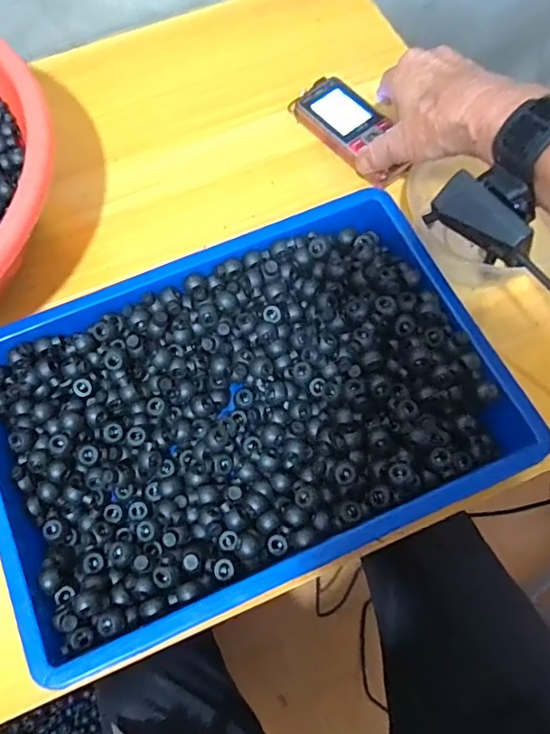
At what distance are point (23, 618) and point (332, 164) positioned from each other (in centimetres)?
47.0

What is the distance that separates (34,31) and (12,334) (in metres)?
0.365

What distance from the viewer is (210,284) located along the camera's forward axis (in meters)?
0.423

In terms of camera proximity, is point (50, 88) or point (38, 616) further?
point (50, 88)

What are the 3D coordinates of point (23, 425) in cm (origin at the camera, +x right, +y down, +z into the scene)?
(-18.9, 4.5, 37.8)

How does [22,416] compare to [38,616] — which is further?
[22,416]

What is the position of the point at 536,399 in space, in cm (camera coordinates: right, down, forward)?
(21.4, 2.9, 45.5)

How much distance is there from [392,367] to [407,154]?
17.6 centimetres

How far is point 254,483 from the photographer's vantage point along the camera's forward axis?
37.6 cm

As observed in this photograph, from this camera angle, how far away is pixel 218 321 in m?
0.412

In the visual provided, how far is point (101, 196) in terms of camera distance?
518mm

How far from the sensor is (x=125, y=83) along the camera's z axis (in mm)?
574

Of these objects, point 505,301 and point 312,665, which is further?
point 312,665

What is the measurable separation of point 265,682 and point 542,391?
0.607 metres

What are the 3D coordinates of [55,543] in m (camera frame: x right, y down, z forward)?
(-0.158, 0.127, 0.356)

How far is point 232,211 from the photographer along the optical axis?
512mm

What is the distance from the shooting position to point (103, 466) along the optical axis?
0.378 meters

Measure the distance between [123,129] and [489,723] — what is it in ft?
2.169

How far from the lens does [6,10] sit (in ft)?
1.733

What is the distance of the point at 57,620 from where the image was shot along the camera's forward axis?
314mm

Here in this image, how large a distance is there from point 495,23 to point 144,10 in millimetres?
571

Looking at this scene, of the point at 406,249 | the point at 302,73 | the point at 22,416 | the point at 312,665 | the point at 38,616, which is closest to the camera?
the point at 38,616

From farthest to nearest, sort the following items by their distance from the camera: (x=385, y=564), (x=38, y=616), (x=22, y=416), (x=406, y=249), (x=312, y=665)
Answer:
(x=312, y=665) > (x=385, y=564) > (x=406, y=249) > (x=22, y=416) > (x=38, y=616)
